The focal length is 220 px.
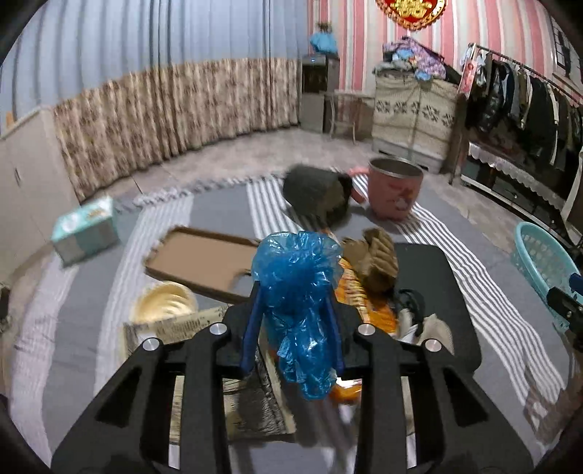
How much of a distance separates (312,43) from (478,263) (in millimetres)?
2930

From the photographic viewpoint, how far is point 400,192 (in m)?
0.25

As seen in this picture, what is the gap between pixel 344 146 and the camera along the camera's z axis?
2.16 metres

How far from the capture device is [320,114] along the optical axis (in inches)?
96.62

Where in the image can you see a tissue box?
[86, 228]

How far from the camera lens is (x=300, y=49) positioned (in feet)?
7.23

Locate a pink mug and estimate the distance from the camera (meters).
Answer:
[394, 193], 0.254 meters

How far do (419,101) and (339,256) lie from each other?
206.2cm

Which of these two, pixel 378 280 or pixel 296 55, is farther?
pixel 296 55

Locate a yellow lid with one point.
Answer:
(164, 303)

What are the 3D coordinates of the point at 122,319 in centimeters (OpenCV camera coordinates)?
(-16.1, 8.4, 15.8)

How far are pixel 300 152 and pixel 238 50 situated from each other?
140.5cm

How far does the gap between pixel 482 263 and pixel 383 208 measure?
16.2 cm

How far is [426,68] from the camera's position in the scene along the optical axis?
1267 millimetres

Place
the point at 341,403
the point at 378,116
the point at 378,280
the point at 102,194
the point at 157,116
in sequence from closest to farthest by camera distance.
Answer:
1. the point at 341,403
2. the point at 378,280
3. the point at 102,194
4. the point at 157,116
5. the point at 378,116

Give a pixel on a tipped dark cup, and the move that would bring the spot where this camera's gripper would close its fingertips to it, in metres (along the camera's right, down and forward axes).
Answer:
(317, 197), offset (0.029, -0.073, 0.118)

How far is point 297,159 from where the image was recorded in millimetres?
1819

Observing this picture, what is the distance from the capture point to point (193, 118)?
1.91 metres

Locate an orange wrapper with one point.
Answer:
(364, 306)

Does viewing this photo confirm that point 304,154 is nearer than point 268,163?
No

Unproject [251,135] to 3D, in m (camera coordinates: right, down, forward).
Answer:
(-0.484, -1.156, 2.504)

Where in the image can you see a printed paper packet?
[190,328]

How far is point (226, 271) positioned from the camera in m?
0.21
